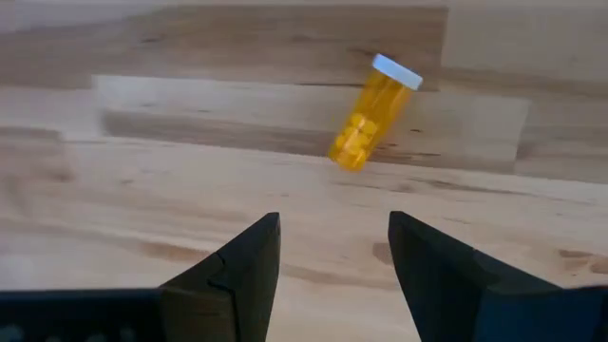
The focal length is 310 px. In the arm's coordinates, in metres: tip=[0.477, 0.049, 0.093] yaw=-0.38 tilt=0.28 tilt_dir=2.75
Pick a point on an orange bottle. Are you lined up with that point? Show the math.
Orange bottle: at (373, 112)
Where the gripper would land: (365, 156)
Offset right in the picture ~ 0.002 m
Offset up in the picture ~ 0.025 m
Picture right, in the arm's axes = (cos(yaw), sin(yaw)) = (cos(-0.38), sin(-0.38)) = (0.929, -0.371)
Picture up, in the arm's axes = (-sin(yaw), cos(yaw)) = (0.371, 0.929)
Move = offset right * picture right + offset up * picture up = 0.002 * (0.929, -0.371) + 0.025 * (0.371, 0.929) = (0.011, 0.022) m
Target = tip + move = (0.477, 0.049) + (0.011, 0.022) = (0.488, 0.071) m
Length of the move = sqrt(0.011**2 + 0.022**2) = 0.025 m
Lined up (within 0.02 m)? 0.025 >= 0.02, so no
